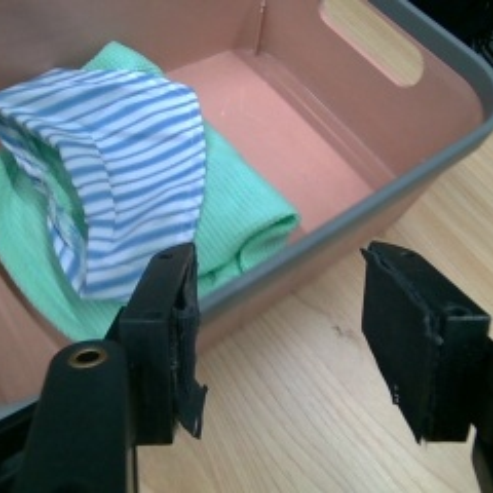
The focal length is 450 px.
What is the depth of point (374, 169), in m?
0.286
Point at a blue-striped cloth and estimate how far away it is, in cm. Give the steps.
Location: (101, 132)
Edge pixels: (47, 203), (202, 126)
Size in pixels = √((202 − 47)² + (203 − 126)²) = 173 px
True size ≈ 9.0 cm
Distance = focal length × true size ÷ size in pixels = 450 × 9.0 ÷ 173 = 23.4 cm
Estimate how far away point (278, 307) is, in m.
0.237
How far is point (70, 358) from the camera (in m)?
0.068
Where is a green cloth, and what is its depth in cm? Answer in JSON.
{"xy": [249, 220], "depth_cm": 22.4}
